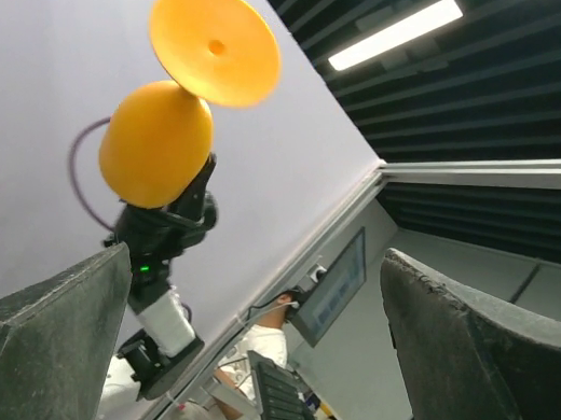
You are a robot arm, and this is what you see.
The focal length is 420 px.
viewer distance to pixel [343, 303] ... 1014 mm
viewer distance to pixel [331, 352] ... 3658 mm
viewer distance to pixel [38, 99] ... 723 mm
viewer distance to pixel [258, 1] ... 842 mm
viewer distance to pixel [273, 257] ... 931 mm
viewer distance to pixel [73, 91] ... 741 mm
